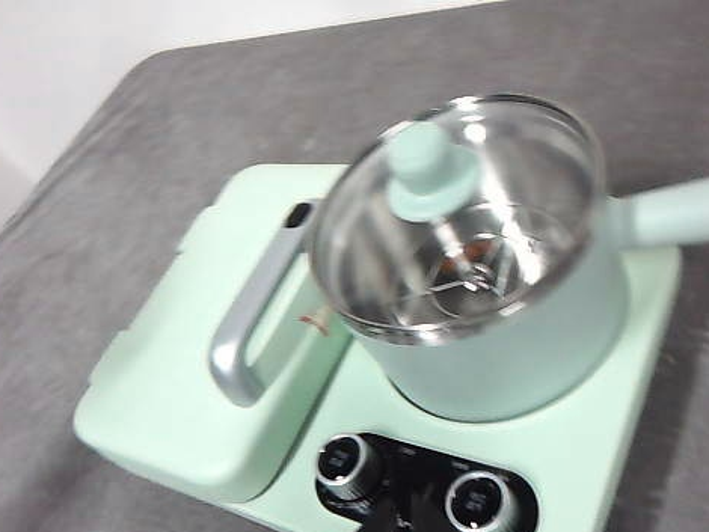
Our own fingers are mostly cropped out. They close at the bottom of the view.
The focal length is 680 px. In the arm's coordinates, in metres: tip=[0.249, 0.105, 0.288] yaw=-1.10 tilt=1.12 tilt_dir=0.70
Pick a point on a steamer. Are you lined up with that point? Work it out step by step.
Steamer: pixel (510, 354)
Going straight down, the gripper lands: below the image
Offset right in the image ≈ -0.009 m
Offset up in the image ≈ 0.153 m
Image right, in the arm's axes = (cos(yaw), sin(yaw)) = (cos(-1.10), sin(-1.10)) = (0.454, -0.891)
Image up, in the arm's axes = (-sin(yaw), cos(yaw)) = (0.891, 0.454)
Move = offset right × image right + offset up × image up = -0.009 × (0.454, -0.891) + 0.153 × (0.891, 0.454) = (0.132, 0.077) m
New position = tip + move = (0.249, 0.105) + (0.132, 0.077) = (0.381, 0.182) m
Distance to move = √(0.132² + 0.077²) = 0.153 m
Lined up (within 0.02 m)? 0.153 ≥ 0.02, so no
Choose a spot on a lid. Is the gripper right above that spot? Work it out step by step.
Lid: pixel (457, 211)
Going straight down, the gripper lands: below the image
Offset right in the image ≈ -0.015 m
Offset up in the image ≈ 0.209 m
Image right, in the arm's axes = (cos(yaw), sin(yaw)) = (cos(-1.10), sin(-1.10)) = (0.454, -0.891)
Image up, in the arm's axes = (-sin(yaw), cos(yaw)) = (0.891, 0.454)
Move = offset right × image right + offset up × image up = -0.015 × (0.454, -0.891) + 0.209 × (0.891, 0.454) = (0.179, 0.108) m
New position = tip + move = (0.249, 0.105) + (0.179, 0.108) = (0.428, 0.213) m
Distance to move = √(0.179² + 0.108²) = 0.209 m
Lined up (within 0.02 m)? 0.209 ≥ 0.02, so no
